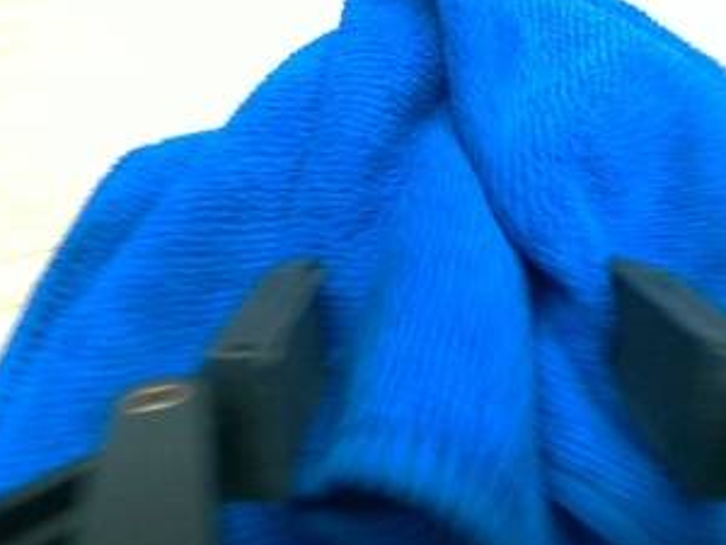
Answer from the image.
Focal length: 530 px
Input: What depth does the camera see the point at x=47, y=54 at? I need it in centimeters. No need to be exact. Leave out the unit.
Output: 16
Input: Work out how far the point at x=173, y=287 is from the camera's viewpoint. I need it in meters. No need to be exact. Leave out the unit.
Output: 0.10
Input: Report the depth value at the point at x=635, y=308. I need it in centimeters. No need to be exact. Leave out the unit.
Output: 8
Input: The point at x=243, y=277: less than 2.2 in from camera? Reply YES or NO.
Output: NO
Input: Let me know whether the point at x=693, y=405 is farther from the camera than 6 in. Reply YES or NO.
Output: NO
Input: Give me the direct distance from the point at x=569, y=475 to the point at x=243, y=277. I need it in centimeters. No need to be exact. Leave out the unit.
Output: 7
